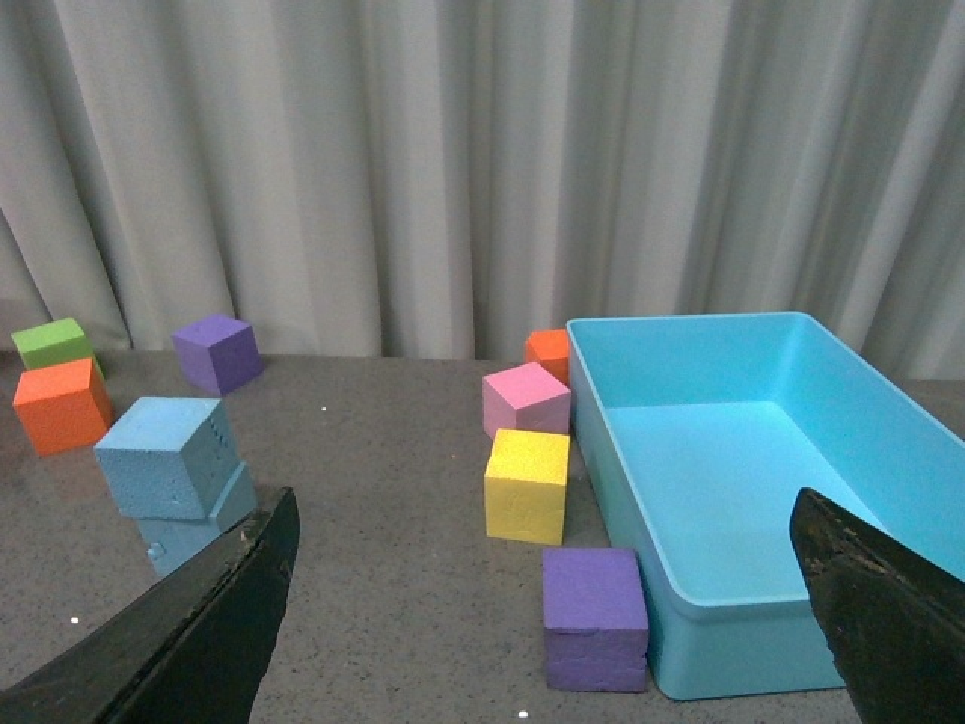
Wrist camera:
> Which is true of the turquoise bin seen at x=709, y=415 compared with the nicked block seen at x=594, y=610: it is farther from the camera, or it is closer to the camera?
Options: farther | closer
farther
> Which way across the photo must the yellow cube seen at x=528, y=466 be dragged so that it reaches the turquoise bin seen at x=709, y=415? Answer right or left.
Options: left | right
right
> Does the yellow cube seen at x=528, y=466 measure less than 3 centimeters in width?
Options: No | Yes
No
> In this photo, which way must the yellow cube seen at x=528, y=466 travel vertically to reach the nicked block seen at x=594, y=610: up or down?
Options: up | down
down
> Is the width of the nicked block seen at x=594, y=610 under 3 centimeters?
Options: No | Yes
No
